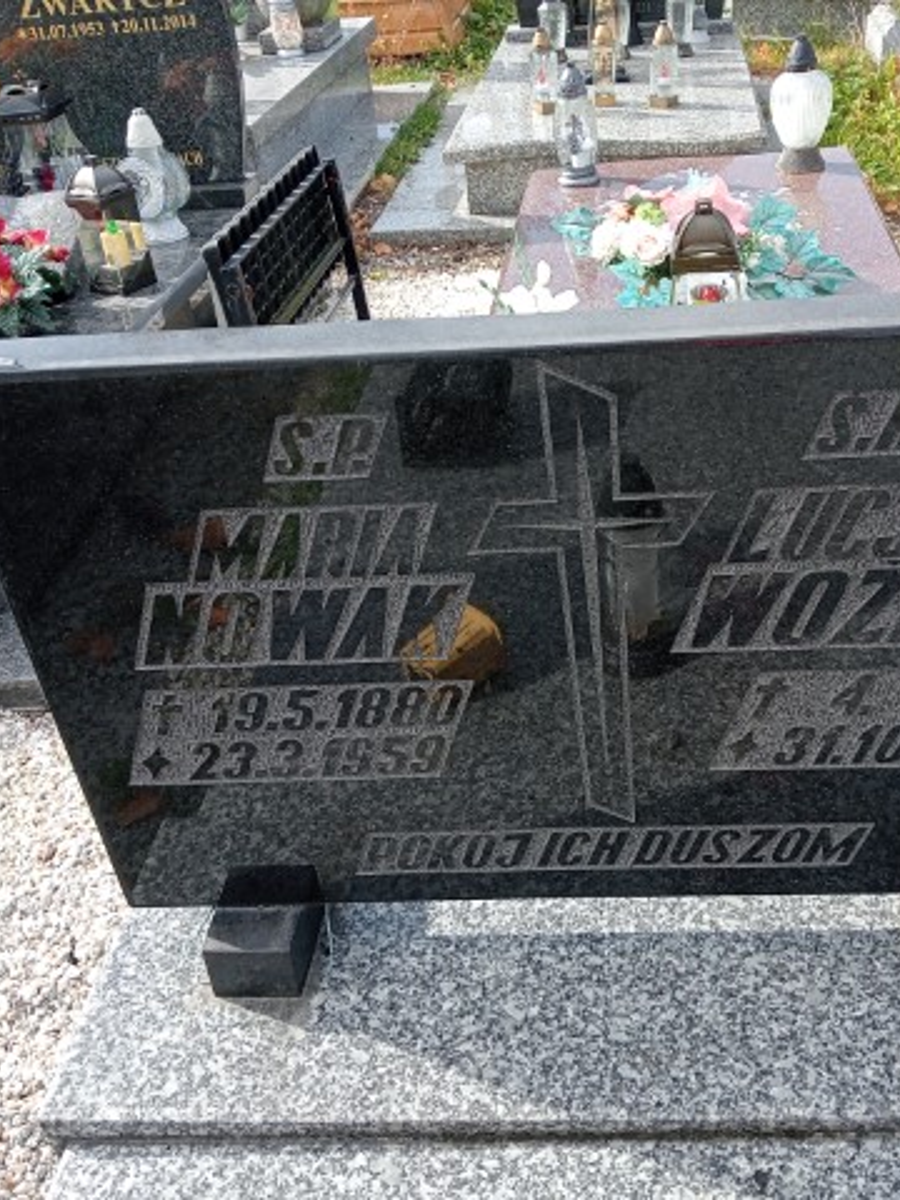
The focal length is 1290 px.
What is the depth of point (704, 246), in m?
2.427
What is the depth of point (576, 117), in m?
3.336
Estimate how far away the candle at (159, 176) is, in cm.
338.5
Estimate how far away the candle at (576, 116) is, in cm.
339.3
